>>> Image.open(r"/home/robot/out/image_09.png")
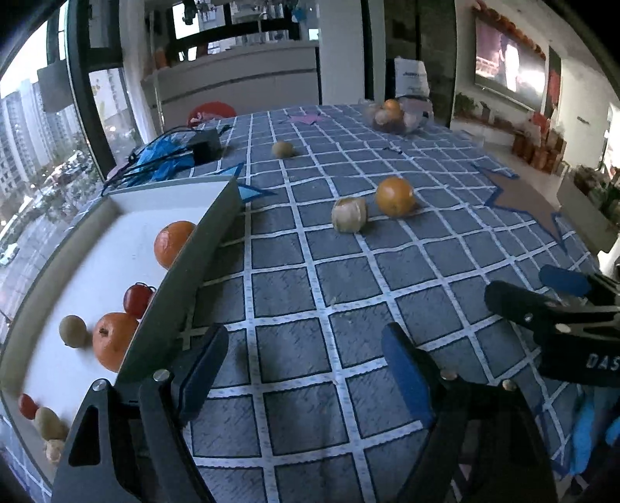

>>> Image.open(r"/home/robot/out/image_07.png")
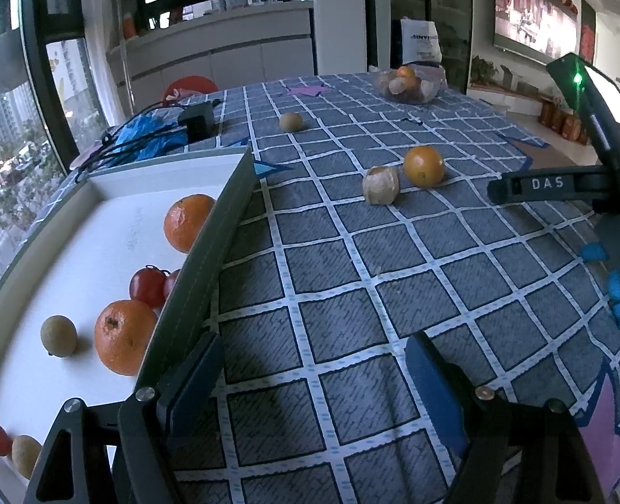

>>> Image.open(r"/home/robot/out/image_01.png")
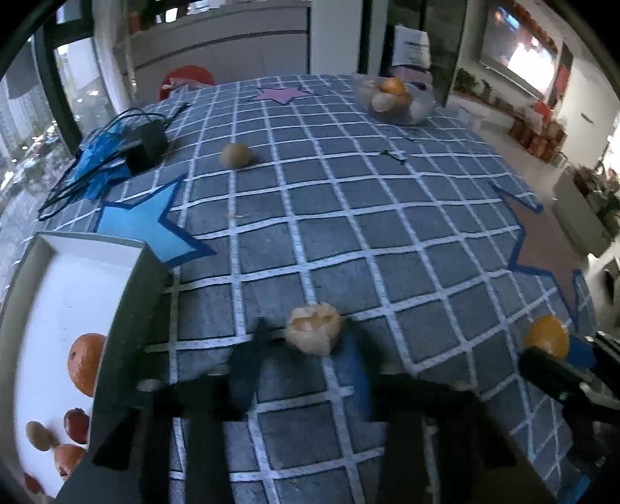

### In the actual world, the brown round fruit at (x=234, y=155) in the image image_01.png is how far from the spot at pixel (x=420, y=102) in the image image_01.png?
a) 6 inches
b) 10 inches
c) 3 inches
b) 10 inches

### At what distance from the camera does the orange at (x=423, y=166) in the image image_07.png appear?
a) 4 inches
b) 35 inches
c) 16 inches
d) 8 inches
d) 8 inches

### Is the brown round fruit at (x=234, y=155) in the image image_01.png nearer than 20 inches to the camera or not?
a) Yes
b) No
a) Yes

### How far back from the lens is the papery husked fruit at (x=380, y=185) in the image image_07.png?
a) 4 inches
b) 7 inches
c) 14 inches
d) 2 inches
b) 7 inches

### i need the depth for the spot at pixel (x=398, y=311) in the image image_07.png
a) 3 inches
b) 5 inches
b) 5 inches

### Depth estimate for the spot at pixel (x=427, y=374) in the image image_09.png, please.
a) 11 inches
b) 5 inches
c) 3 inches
c) 3 inches

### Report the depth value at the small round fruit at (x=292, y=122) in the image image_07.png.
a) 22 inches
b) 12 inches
b) 12 inches

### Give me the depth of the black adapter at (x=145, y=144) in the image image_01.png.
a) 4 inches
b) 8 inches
b) 8 inches

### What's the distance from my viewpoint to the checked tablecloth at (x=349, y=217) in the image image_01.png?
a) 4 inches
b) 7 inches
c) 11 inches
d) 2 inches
b) 7 inches

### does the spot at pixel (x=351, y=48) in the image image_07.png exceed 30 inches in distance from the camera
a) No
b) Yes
b) Yes

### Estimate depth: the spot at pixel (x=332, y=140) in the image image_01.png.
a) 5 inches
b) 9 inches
b) 9 inches

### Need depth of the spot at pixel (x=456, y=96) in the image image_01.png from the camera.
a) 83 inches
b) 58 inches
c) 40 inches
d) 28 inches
b) 58 inches

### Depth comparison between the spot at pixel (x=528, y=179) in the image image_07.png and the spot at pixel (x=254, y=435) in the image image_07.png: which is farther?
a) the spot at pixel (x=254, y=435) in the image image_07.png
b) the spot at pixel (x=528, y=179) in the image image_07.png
b) the spot at pixel (x=528, y=179) in the image image_07.png

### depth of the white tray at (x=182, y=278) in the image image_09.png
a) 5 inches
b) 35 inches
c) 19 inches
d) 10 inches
a) 5 inches

